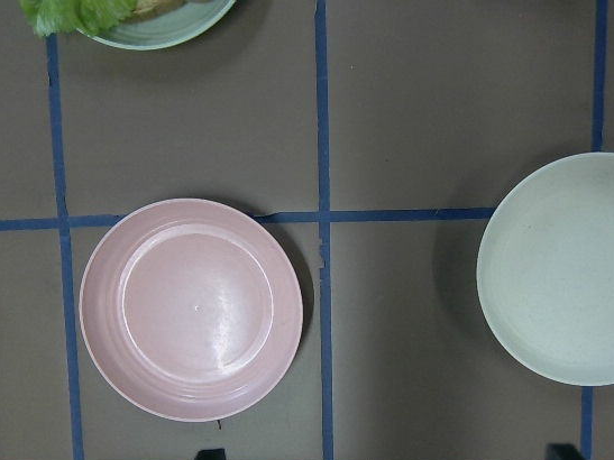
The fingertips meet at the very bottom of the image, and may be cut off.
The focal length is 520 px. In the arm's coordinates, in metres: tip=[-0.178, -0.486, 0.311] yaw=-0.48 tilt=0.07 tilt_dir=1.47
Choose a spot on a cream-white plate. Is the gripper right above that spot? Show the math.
Cream-white plate: pixel (592, 270)
Spot straight below the gripper: (366, 314)
Gap right in the picture ≈ 0.202 m
Gap up in the picture ≈ 0.039 m
Picture right, in the arm's axes = (cos(yaw), sin(yaw)) = (cos(-0.48), sin(-0.48)) = (0.887, -0.462)
Picture up, in the arm's axes = (-sin(yaw), cos(yaw)) = (0.462, 0.887)
Move = gap right · picture right + gap up · picture up = 0.202 · (0.887, -0.462) + 0.039 · (0.462, 0.887) = (0.197, -0.059) m
Goal = tip + move = (-0.178, -0.486) + (0.197, -0.059) = (0.019, -0.545) m
Length of the move = √(0.197² + (-0.059)²) = 0.206 m
Lined up (within 0.02 m)? 0.206 ≥ 0.02, so no
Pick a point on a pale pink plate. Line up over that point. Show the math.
Pale pink plate: pixel (191, 310)
Spot straight below the gripper: (366, 314)
Gap right in the picture ≈ -0.164 m
Gap up in the picture ≈ 0.007 m
Picture right, in the arm's axes = (cos(yaw), sin(yaw)) = (cos(-0.48), sin(-0.48)) = (0.887, -0.462)
Picture up, in the arm's axes = (-sin(yaw), cos(yaw)) = (0.462, 0.887)
Move = gap right · picture right + gap up · picture up = -0.164 · (0.887, -0.462) + 0.007 · (0.462, 0.887) = (-0.142, 0.082) m
Goal = tip + move = (-0.178, -0.486) + (-0.142, 0.082) = (-0.320, -0.404) m
Length of the move = √((-0.142)² + 0.082²) = 0.164 m
Lined up before moving (within 0.02 m)? 0.164 ≥ 0.02, so no
